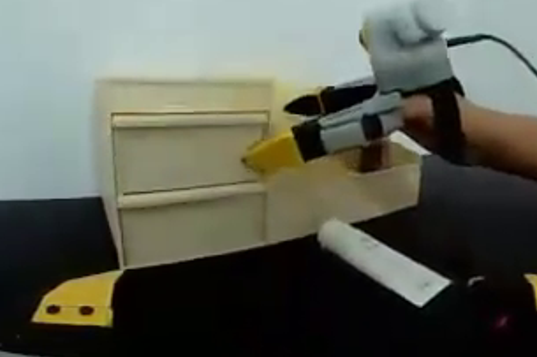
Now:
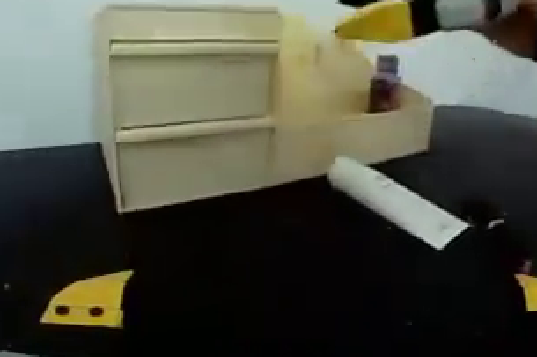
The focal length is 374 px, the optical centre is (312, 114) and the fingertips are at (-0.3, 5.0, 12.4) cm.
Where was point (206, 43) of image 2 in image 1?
[201, 115]
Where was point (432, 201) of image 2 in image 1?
[415, 259]
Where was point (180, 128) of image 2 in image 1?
[177, 194]
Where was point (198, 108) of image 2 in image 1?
[194, 175]
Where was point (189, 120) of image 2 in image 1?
[186, 186]
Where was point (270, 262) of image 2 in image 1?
[263, 322]
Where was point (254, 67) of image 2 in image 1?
[245, 136]
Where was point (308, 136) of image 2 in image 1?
[298, 199]
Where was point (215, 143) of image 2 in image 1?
[210, 207]
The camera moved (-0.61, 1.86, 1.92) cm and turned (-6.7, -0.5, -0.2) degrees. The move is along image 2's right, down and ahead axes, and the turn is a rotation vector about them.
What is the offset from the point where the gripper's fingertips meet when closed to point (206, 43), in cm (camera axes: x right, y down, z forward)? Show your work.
Match in image 1: (201, 115)
Lens distortion: too large to triangulate
Depth by eye: about 25.4 cm
Right of the camera: about -7.5 cm
Down from the camera: about -5.1 cm
From the fingertips = (right, down, depth) - fingertips = (-7.5, -5.1, 25.4) - (-0.3, 5.0, 12.4) = (-7.2, -10.1, 13.0) cm
If I closed now, would that point be between the fingertips? no
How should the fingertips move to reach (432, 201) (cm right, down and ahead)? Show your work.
Match in image 1: (415, 259)
Lens distortion: too large to triangulate
Depth by eye: about 28.8 cm
Right of the camera: about 9.8 cm
Down from the camera: about 7.1 cm
From the fingertips = (right, down, depth) - fingertips = (9.8, 7.1, 28.8) - (-0.3, 5.0, 12.4) = (10.1, 2.1, 16.4) cm
If I closed now, would that point be between the fingertips? no
